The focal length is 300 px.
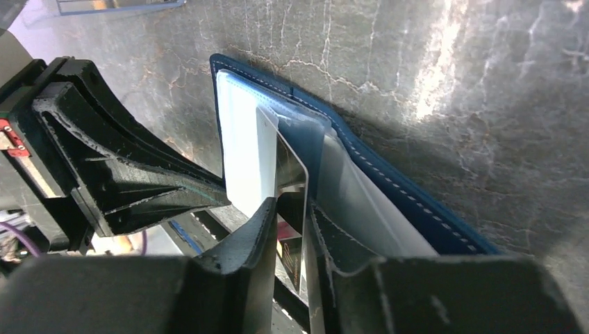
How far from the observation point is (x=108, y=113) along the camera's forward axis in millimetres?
167

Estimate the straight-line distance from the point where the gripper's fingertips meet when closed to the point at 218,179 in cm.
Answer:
8.1

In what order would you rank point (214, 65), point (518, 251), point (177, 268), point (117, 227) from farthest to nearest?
point (117, 227), point (214, 65), point (518, 251), point (177, 268)

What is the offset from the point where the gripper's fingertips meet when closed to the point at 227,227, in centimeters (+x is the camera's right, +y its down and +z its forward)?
(-5.8, 3.6, 12.0)

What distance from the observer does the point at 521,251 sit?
89 millimetres

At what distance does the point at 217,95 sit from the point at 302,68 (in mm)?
56

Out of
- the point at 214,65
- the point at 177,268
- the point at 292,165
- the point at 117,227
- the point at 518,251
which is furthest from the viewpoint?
the point at 117,227

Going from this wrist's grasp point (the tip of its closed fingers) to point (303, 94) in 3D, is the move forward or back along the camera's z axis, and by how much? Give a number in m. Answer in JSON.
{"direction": "back", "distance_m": 0.020}

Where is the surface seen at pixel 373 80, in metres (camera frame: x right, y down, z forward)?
(0.028, -0.030, 0.104)

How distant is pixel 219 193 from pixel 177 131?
0.092m

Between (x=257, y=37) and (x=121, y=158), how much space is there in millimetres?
97

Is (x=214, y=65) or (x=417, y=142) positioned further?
(x=214, y=65)

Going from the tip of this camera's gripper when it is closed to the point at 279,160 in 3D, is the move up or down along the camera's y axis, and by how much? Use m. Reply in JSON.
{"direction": "up", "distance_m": 0.021}

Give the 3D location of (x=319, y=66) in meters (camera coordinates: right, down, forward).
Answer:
(0.010, -0.040, 0.119)

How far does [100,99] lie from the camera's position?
0.164m

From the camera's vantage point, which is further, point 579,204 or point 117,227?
point 117,227

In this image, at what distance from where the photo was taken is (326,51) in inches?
4.48

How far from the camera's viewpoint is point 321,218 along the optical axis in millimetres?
110

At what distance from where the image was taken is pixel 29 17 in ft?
1.813

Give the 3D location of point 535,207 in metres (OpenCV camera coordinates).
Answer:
(0.067, 0.011, 0.082)

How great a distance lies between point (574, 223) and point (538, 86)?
3.7 cm

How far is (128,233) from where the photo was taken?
0.640 ft

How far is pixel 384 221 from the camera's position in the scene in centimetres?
11.0

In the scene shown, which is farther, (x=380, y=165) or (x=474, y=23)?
(x=380, y=165)

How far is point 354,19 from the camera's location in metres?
0.100

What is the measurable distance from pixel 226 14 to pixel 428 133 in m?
0.115

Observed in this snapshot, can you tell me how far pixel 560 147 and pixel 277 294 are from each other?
0.716 feet
